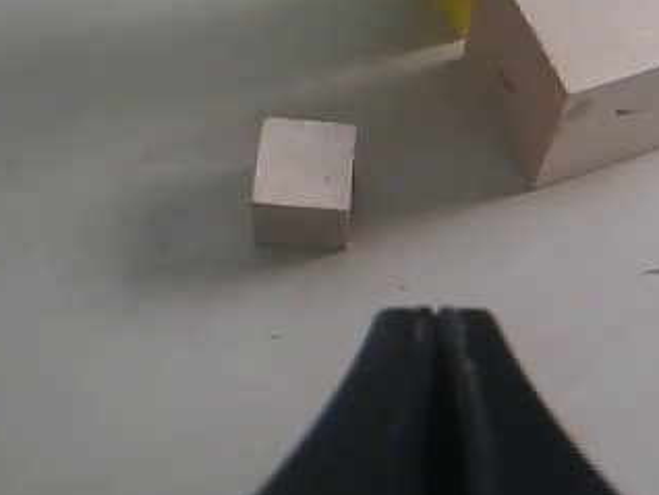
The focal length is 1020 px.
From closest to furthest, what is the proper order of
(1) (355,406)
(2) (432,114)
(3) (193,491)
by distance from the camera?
(1) (355,406), (3) (193,491), (2) (432,114)

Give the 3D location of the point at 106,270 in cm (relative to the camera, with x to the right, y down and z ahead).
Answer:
(-9.0, 0.8, 43.2)

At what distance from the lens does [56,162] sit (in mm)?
454

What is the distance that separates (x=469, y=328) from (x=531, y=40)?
30.3 centimetres

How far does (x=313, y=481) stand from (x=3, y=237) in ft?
1.246

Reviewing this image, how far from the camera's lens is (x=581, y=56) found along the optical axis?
383mm

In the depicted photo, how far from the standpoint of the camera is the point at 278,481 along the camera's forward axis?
3.30 inches

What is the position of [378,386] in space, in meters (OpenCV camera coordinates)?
(0.005, 0.013, 0.098)

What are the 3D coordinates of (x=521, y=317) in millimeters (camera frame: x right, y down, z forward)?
(79, 29, 423)

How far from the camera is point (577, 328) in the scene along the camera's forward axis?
42.1cm

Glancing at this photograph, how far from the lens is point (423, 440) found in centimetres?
9.4

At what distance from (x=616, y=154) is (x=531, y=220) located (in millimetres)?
49

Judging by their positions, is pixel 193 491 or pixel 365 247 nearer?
pixel 193 491

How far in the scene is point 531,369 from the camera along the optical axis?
0.414 metres

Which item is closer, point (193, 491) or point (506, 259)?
point (193, 491)

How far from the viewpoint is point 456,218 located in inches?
17.41

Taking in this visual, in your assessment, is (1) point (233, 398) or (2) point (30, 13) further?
(2) point (30, 13)

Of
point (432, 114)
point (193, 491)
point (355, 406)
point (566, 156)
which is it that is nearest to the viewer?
point (355, 406)

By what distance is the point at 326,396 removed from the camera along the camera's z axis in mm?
410

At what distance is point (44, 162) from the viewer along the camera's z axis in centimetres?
45.4

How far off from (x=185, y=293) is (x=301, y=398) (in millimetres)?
65

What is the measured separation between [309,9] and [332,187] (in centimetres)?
12.7
